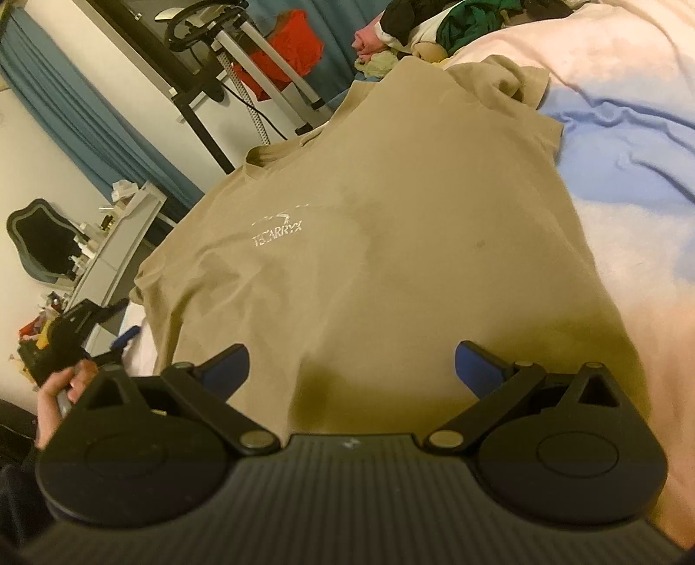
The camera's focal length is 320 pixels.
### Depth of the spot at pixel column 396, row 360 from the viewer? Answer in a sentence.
The range from the camera to the spot at pixel column 396, row 360 is 0.166 metres.

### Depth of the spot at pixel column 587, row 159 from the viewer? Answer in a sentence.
Judging by eye, the spot at pixel column 587, row 159 is 0.165 metres from the camera.

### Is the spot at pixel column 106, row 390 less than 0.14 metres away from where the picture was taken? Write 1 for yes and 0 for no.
1

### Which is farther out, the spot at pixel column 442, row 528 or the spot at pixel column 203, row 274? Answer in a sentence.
Between the spot at pixel column 442, row 528 and the spot at pixel column 203, row 274, the one lying at greater depth is the spot at pixel column 203, row 274.

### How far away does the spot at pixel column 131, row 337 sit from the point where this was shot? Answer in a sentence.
The z-distance from the camera to the spot at pixel column 131, row 337 is 0.395 metres.

